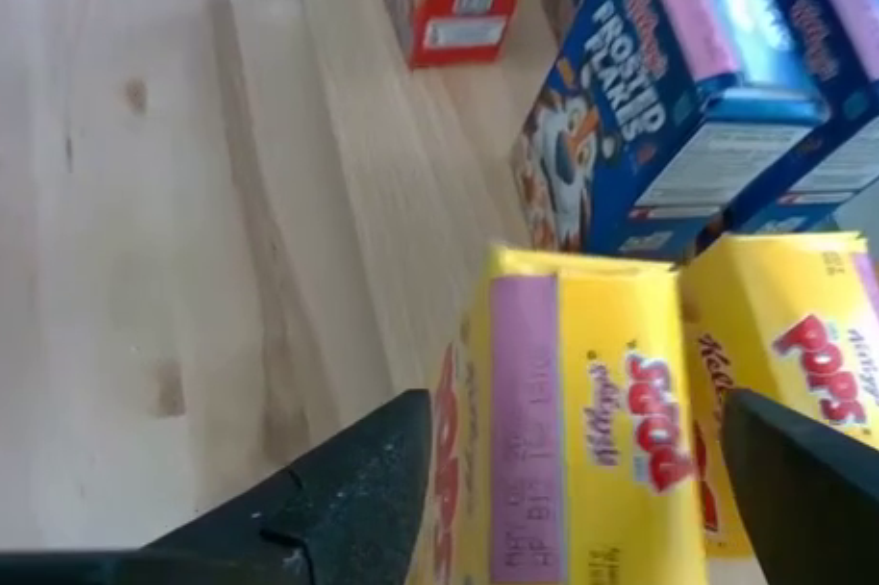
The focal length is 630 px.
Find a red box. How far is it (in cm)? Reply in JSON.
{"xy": [449, 8], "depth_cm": 25.7}
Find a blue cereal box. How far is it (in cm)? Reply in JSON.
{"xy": [876, 60], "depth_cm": 18.6}
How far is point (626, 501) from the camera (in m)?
0.101
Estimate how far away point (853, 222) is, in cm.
162.2
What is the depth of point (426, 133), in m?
0.275
